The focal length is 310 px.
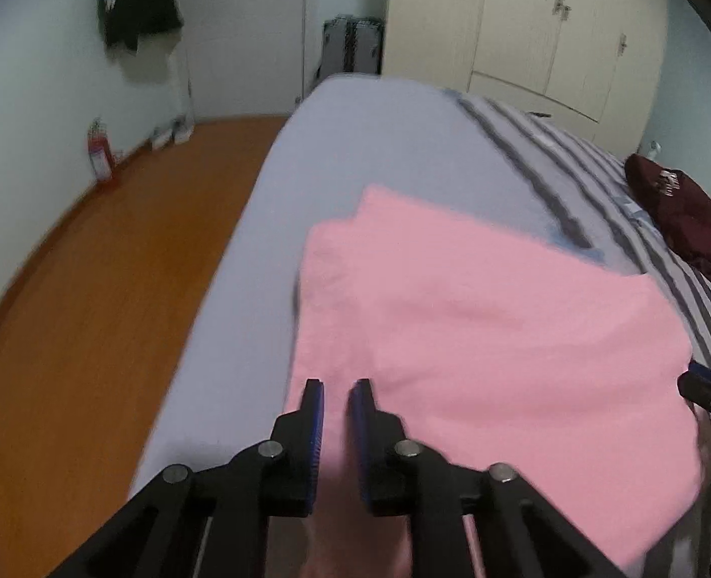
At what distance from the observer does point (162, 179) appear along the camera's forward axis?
1217 millimetres

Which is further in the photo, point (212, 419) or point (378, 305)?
point (378, 305)

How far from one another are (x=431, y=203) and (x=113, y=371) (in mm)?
841

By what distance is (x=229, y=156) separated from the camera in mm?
1371

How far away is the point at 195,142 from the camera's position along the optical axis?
1.513 m

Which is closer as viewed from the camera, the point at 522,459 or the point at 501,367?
the point at 522,459

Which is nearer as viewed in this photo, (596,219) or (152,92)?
(596,219)

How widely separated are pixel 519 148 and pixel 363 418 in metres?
0.502

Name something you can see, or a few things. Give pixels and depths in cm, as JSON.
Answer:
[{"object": "fire extinguisher", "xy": [100, 151], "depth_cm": 98.1}, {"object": "pink garment", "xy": [487, 340], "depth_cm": 15.1}]

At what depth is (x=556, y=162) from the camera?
417 millimetres

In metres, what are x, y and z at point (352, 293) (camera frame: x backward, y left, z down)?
(-0.157, 0.001, 0.002)

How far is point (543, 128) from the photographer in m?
0.585

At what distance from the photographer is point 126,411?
0.559m

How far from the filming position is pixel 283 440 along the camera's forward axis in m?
0.079

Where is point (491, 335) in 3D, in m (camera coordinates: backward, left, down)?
(-0.153, -0.073, 0.024)

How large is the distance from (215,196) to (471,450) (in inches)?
50.02

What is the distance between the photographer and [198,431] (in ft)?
0.386

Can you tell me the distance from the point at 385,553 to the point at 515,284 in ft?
0.540
